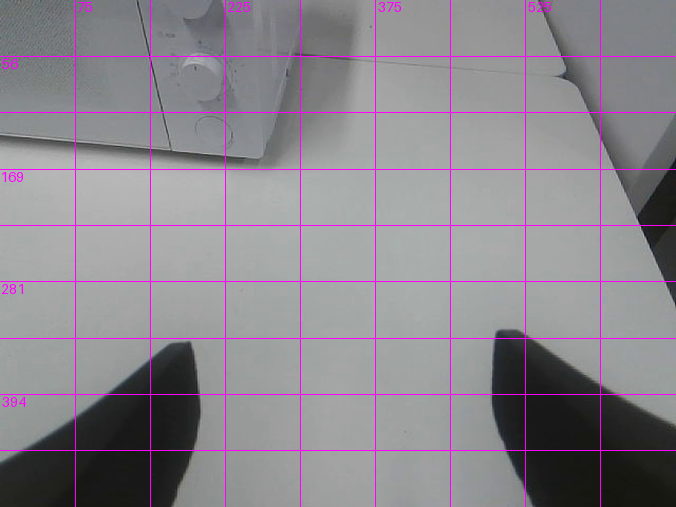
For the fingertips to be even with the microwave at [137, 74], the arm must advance 16in.
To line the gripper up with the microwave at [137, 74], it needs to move 7in left.
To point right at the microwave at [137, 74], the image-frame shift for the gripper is up.
